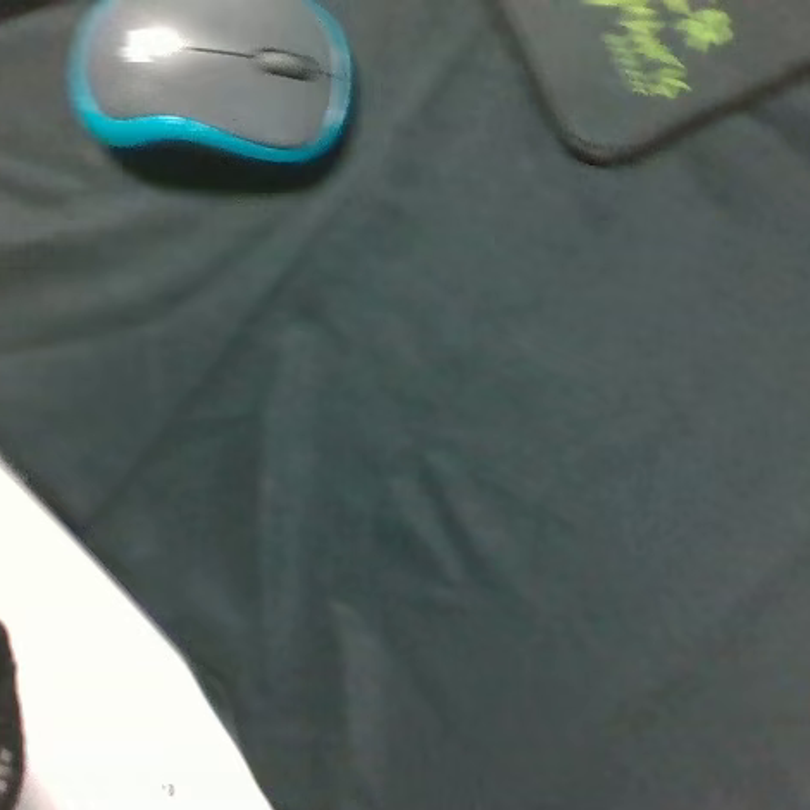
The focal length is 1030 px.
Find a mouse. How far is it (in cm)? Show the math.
Location: (243, 78)
Endpoints: (69, 81), (352, 81)
Apparent span = 352 - 69 = 283 px
Real span ≈ 9.9 cm
Depth = focal length · real span / apparent span = 1030 · 9.9 / 283 = 36.0 cm
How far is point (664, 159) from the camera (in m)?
0.37
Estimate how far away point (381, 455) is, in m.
0.37
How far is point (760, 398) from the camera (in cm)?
35.6
